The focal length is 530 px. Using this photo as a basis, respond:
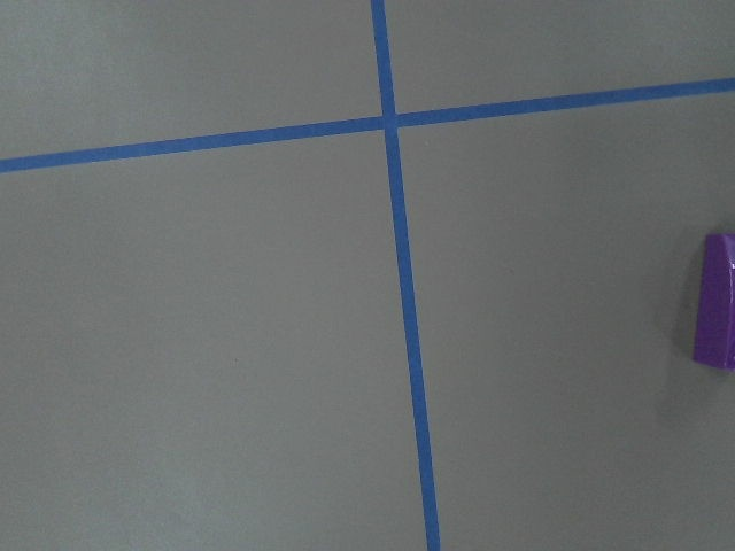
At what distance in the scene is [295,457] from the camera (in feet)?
1.320

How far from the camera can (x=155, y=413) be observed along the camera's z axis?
40.6 cm

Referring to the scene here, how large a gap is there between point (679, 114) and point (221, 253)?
14.00 inches

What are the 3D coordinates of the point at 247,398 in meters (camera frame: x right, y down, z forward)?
(-0.091, 0.091, 0.403)

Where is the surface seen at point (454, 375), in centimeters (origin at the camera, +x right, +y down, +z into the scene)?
(6.4, 7.3, 39.9)

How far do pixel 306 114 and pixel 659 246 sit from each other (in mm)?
280

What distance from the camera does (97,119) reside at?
40.5 cm

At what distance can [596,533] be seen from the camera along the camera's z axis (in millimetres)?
396

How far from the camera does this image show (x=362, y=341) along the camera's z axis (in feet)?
1.313

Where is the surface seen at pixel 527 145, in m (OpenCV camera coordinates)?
(0.118, -0.099, 0.396)

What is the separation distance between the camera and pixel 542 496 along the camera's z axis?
39.7 cm

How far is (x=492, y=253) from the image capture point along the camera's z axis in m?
0.397

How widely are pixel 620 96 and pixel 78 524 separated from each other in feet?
1.709

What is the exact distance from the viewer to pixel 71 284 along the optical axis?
1.335ft

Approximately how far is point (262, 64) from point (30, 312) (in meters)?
0.259

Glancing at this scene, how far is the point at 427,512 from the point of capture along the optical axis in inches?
15.74

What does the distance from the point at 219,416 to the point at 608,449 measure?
29.1cm

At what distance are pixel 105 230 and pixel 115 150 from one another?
61 mm
